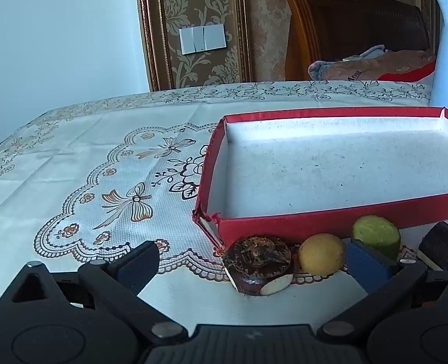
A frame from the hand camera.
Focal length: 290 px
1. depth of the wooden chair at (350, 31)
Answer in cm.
124.9 centimetres
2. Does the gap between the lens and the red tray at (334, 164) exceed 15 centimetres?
yes
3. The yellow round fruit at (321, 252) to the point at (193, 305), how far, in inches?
3.4 inches
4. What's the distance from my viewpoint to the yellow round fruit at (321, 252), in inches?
6.7 inches
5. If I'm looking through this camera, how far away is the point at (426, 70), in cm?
122.0 centimetres
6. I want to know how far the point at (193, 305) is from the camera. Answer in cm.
17.2 centimetres
